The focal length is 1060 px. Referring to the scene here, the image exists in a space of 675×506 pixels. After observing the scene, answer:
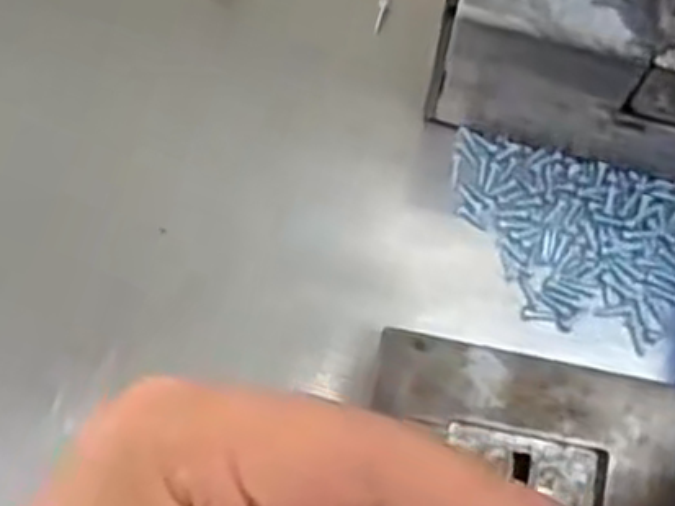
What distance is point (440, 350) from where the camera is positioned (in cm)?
26.8

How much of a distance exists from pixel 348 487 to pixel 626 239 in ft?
0.47

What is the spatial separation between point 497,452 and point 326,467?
9.4 centimetres

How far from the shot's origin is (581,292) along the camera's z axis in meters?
0.29

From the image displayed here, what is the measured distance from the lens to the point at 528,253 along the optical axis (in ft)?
0.97

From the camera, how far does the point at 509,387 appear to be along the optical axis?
26.7 centimetres

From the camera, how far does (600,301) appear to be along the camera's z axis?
29.5cm

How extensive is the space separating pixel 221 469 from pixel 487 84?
12.5 cm

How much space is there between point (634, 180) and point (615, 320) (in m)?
0.04

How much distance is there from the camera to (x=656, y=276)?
29.5cm

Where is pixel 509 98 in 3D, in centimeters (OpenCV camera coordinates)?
(4.4, -4.0, 26.9)

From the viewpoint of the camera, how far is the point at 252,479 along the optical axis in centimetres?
18.6

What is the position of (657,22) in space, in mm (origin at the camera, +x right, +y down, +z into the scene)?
(71, -51, 229)

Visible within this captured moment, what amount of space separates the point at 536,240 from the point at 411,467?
126 mm

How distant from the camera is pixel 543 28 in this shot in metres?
0.23

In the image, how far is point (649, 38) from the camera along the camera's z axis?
0.23m

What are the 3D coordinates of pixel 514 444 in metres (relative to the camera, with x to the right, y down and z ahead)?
(0.044, 0.047, 0.272)

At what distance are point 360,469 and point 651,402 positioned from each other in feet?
0.35
